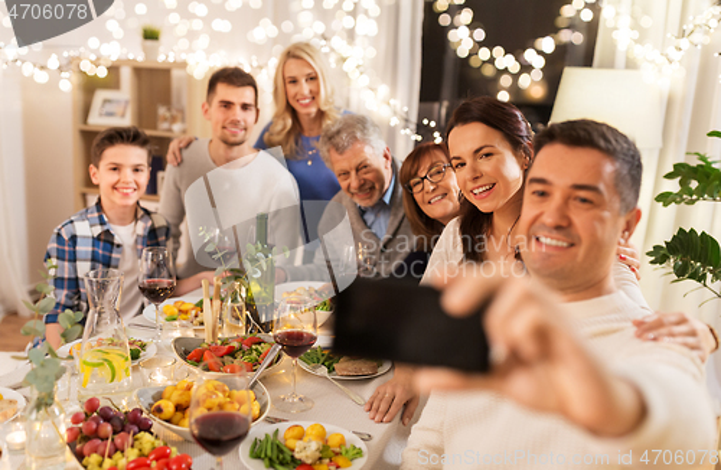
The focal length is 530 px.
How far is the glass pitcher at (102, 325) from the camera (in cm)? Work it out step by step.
Edges: (102, 269), (106, 394)
Physical size ≈ 25.6 cm
Size in the image = sqrt((106 - 102)^2 + (394 - 269)^2) = 125 px
Depth = focal length * physical size / size in the image = 530 * 25.6 / 125 = 108.5 cm
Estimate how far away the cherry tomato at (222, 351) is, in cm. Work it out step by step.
Edges: (210, 349), (235, 348)
Physical size ≈ 5.8 cm
Size in the image = sqrt((235 - 210)^2 + (349 - 348)^2) = 25 px
Depth = focal length * physical size / size in the image = 530 * 5.8 / 25 = 123.0 cm
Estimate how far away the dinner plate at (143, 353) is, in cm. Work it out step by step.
Edges: (56, 351), (157, 351)
Physical size ≈ 24.4 cm
Size in the image = 157 - 56 = 101 px
Depth = focal length * physical size / size in the image = 530 * 24.4 / 101 = 128.0 cm
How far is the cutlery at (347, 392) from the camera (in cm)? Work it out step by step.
Edges: (312, 364), (365, 403)
Physical size ≈ 15.2 cm
Size in the image = sqrt((365 - 312)^2 + (403 - 364)^2) = 66 px
Depth = focal length * physical size / size in the image = 530 * 15.2 / 66 = 122.1 cm
